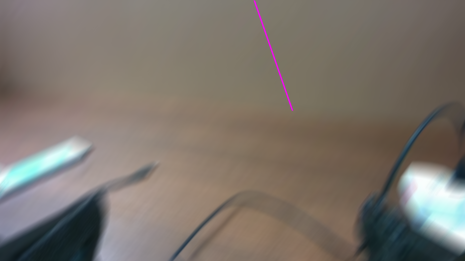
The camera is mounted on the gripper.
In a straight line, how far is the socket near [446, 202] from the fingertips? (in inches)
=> 12.0 in
